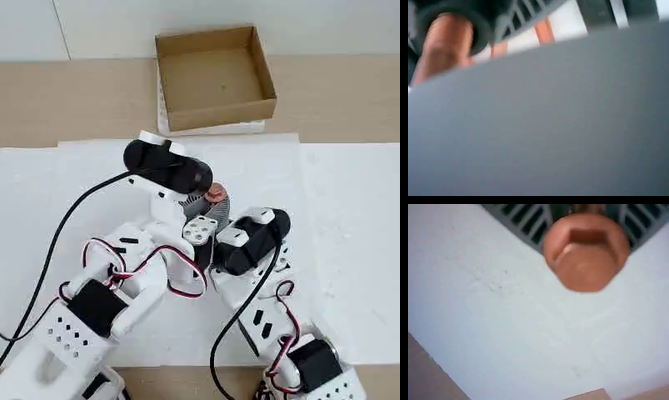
**In this picture, how far from the camera is point (531,343) (inches)?**
Close to 10.7 in.

